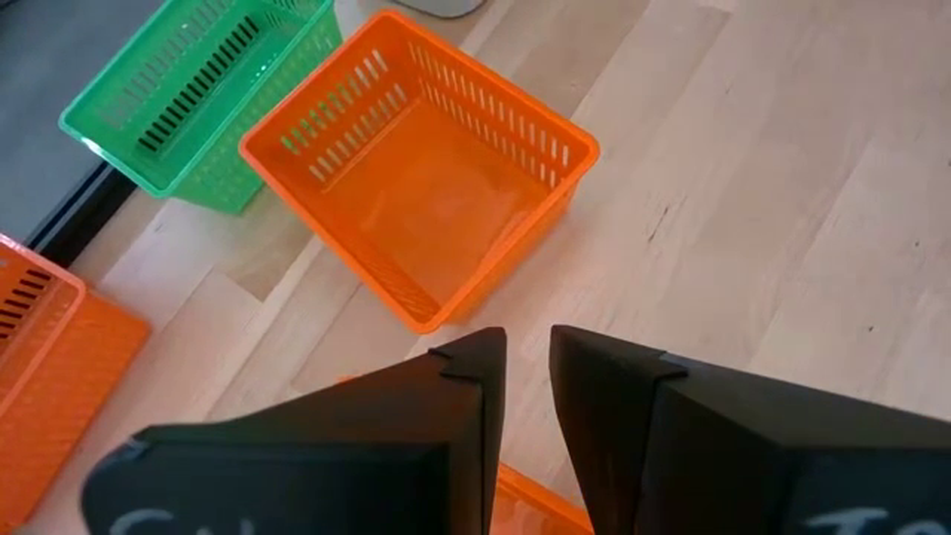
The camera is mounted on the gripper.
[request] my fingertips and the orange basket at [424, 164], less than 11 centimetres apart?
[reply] no
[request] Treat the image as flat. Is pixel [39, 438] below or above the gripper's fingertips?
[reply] below
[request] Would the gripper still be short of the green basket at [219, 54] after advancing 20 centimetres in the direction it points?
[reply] yes
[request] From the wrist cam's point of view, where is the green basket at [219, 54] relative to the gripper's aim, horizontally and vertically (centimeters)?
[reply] 19.5 to the left / 8.5 up
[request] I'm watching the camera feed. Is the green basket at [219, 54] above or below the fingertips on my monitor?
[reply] above
